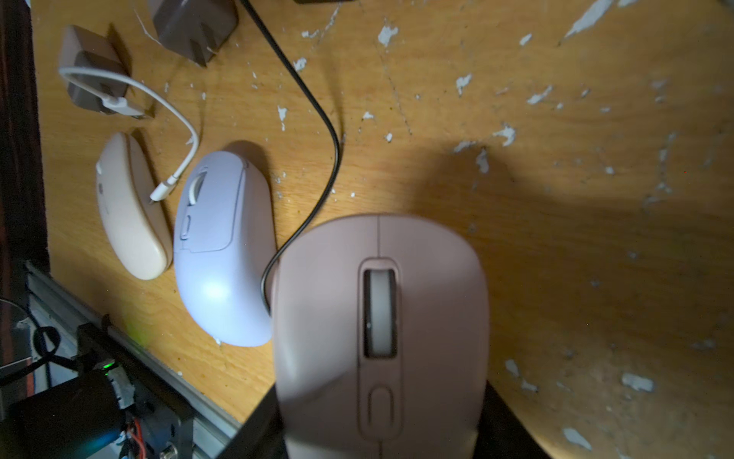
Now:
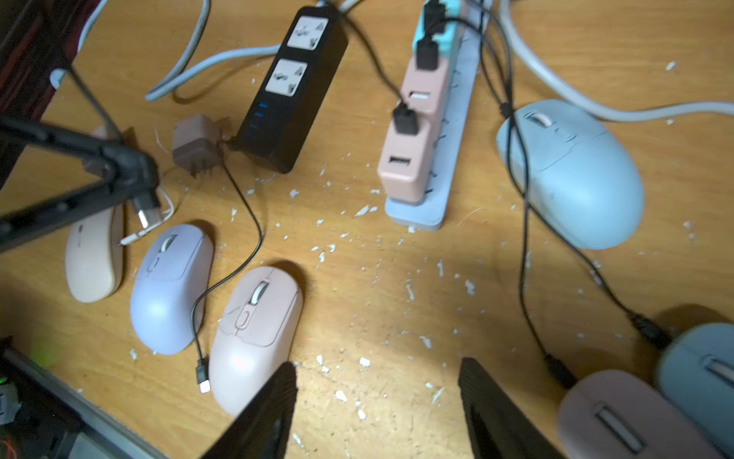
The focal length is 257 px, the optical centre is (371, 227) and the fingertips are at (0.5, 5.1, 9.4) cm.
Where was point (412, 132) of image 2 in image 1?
out of view
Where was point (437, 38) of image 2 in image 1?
out of view
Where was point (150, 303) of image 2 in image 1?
[201, 284]
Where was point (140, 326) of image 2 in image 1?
[201, 319]
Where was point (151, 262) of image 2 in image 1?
[182, 224]
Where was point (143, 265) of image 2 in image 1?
[176, 231]
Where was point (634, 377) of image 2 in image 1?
out of view
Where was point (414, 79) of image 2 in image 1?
out of view
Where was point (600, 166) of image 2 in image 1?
out of view
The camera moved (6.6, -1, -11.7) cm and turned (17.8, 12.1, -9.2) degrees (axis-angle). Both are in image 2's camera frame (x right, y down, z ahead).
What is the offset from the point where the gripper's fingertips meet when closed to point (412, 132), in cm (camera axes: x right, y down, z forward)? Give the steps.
In image 1: out of view, so can't triangulate
Depth ≈ 14.9 cm
Right of the camera ≈ 2.4 cm
Down from the camera ≈ -5.1 cm
From the fingertips = (right, down, depth) − fingertips = (2.4, -5.1, 14.9) − (0.5, 5.1, 9.4) = (1.9, -10.2, 5.5) cm
Between the fingers? no
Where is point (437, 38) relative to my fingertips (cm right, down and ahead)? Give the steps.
In image 1: out of view, so can't triangulate
Depth ≈ 15.9 cm
Right of the camera ≈ 4.1 cm
Down from the camera ≈ -10.9 cm
From the fingertips = (right, down, depth) − fingertips = (4.1, -10.9, 15.9) − (0.5, 5.1, 9.4) = (3.6, -16.0, 6.5) cm
Between the fingers? no
